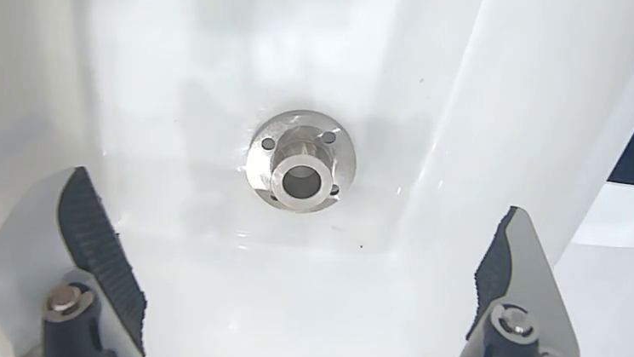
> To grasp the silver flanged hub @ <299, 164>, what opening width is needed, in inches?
roughly 2.2 in
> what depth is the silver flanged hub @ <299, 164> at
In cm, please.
roughly 18.9 cm
